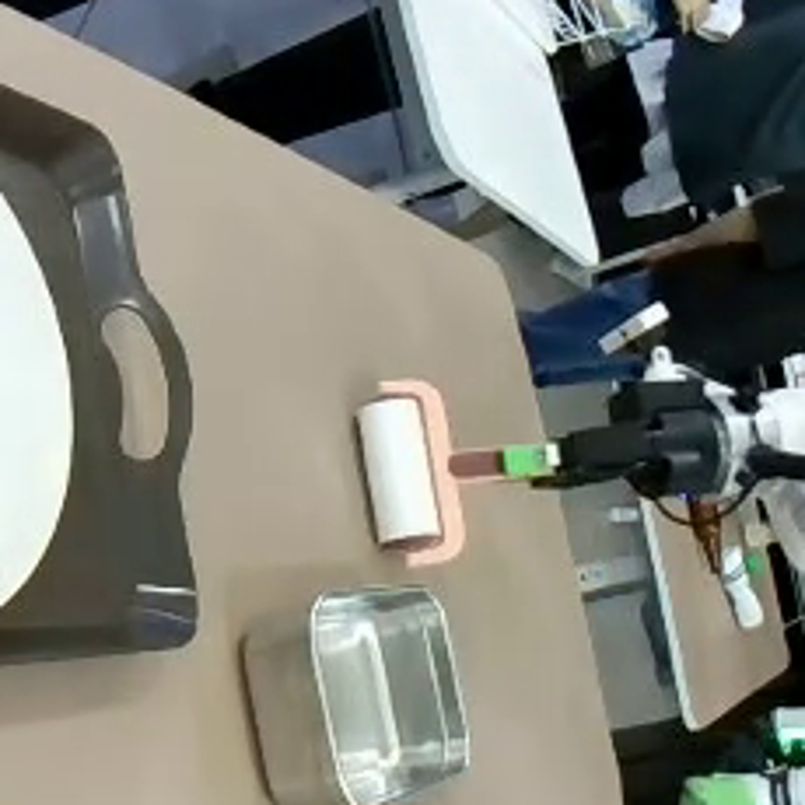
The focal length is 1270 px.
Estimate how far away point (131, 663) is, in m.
0.626
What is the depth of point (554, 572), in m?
1.229
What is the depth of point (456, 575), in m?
1.011
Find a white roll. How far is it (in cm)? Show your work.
Position in the image: (397, 460)
Edge pixels: (387, 401), (410, 539)
Apparent size = √((410 − 387)² + (539 − 401)²) = 140 px
True size ≈ 9.8 cm
Depth = focal length × true size ÷ apparent size = 1270 × 9.8 ÷ 140 = 88.9 cm
